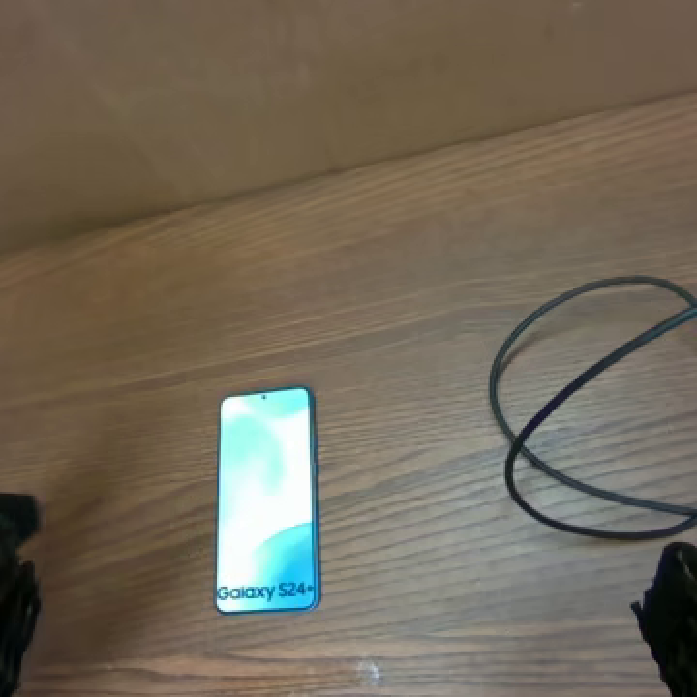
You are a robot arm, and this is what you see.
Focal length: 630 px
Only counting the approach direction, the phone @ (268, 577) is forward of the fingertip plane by 10.1 inches.
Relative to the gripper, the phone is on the left.
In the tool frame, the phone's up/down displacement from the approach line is 10.0 inches down.
